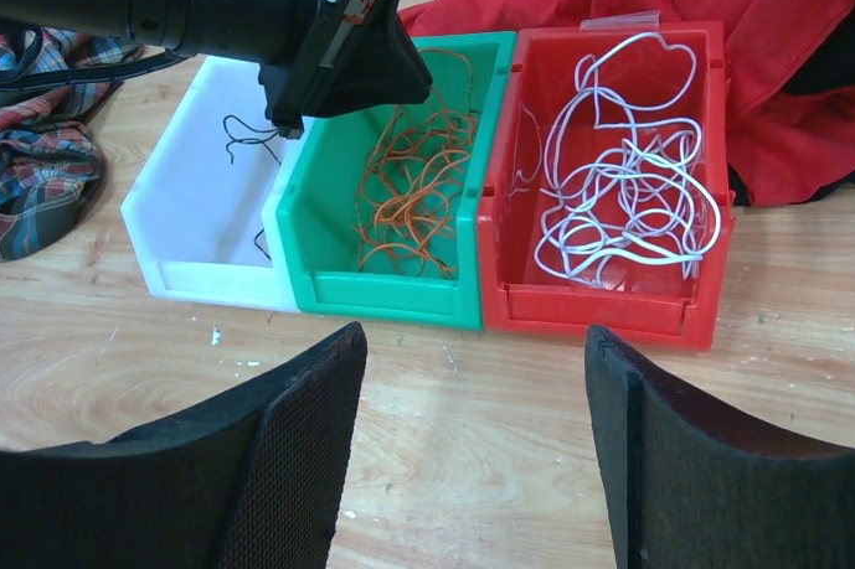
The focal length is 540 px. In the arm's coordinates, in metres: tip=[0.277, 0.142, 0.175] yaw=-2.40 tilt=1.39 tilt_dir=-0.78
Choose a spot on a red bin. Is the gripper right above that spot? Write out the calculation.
Red bin: at (597, 311)
Spot straight below the gripper: (555, 452)
Offset right in the image ~ 0.031 m
Offset up in the image ~ 0.061 m
Image right, in the arm's axes = (cos(yaw), sin(yaw)) = (cos(-2.40), sin(-2.40)) = (-0.737, -0.675)
Image up, in the arm's axes = (-sin(yaw), cos(yaw)) = (0.675, -0.737)
Move = offset right * image right + offset up * image up = 0.031 * (-0.737, -0.675) + 0.061 * (0.675, -0.737) = (0.018, -0.066) m
Target = tip + move = (0.277, 0.142) + (0.018, -0.066) = (0.295, 0.076) m
Distance to move = sqrt(0.018**2 + (-0.066)**2) = 0.068 m
Lined up (within 0.02 m)? 0.068 >= 0.02, so no
